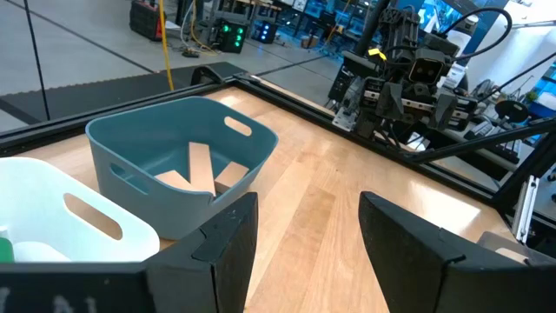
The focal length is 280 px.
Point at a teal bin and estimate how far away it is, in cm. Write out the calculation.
Position in the image: (142, 137)
Endpoints: (99, 187), (275, 146)
Apparent size = √((275 - 99)² + (187 - 146)²) = 181 px
Physical size ≈ 21.1 cm
Distance from the camera = focal length × physical size / apparent size = 280 × 21.1 / 181 = 32.6 cm
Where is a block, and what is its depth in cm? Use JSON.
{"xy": [234, 172], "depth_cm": 40.1}
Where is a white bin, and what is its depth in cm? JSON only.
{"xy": [50, 236], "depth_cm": 23.0}
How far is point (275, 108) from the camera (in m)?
0.730
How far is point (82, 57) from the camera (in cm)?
268.0
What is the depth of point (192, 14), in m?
4.167
